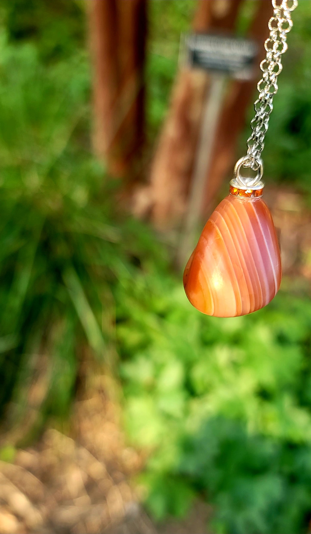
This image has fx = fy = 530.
### I'm wondering how far the pendant setting @ (235, 254) is from the orange rhinestone band @ (246, 192). Use inches.
0.5 inches.

### Looking at the picture, what's the actual width of the pendant setting @ (235, 254)? Use inches.
0.7 inches.

### Estimate the actual length of the pendant setting @ (235, 254). Use inches.
1.3 inches.

